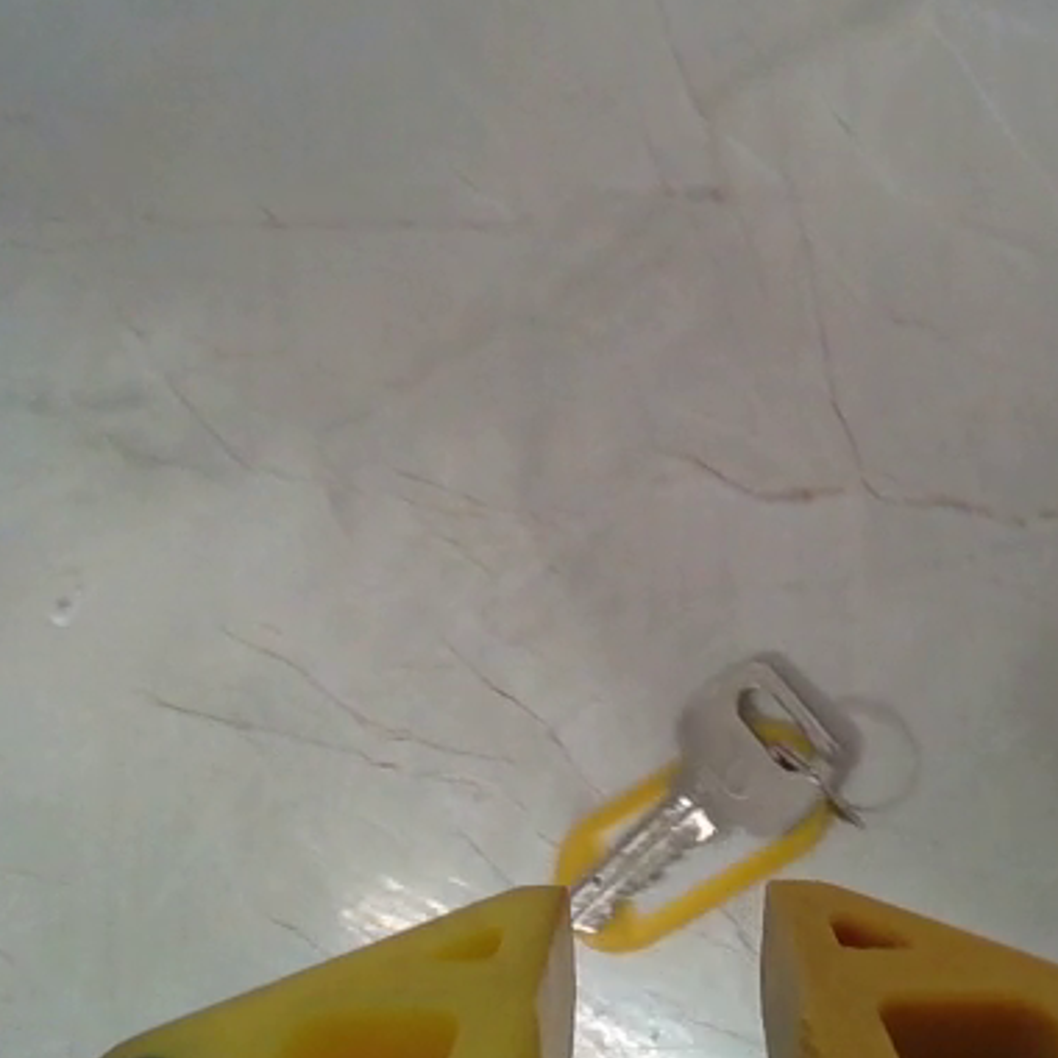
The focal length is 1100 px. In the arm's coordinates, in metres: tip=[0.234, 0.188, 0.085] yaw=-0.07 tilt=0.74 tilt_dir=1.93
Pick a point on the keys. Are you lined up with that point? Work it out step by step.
Keys: pixel (739, 758)
Where the gripper would land if it went straight down: (845, 864)
Offset right in the image ≈ -0.016 m
Offset up in the image ≈ 0.015 m
Image right, in the arm's axes = (cos(yaw), sin(yaw)) = (cos(-0.07), sin(-0.07)) = (0.998, -0.070)
Image up, in the arm's axes = (-sin(yaw), cos(yaw)) = (0.070, 0.998)
Move = offset right × image right + offset up × image up = -0.016 × (0.998, -0.070) + 0.015 × (0.070, 0.998) = (-0.015, 0.016) m
Target = tip + move = (0.234, 0.188) + (-0.015, 0.016) = (0.219, 0.204) m
Distance to move = √((-0.015)² + 0.016²) = 0.022 m
Lined up (within 0.02 m)? 0.022 ≥ 0.02, so no
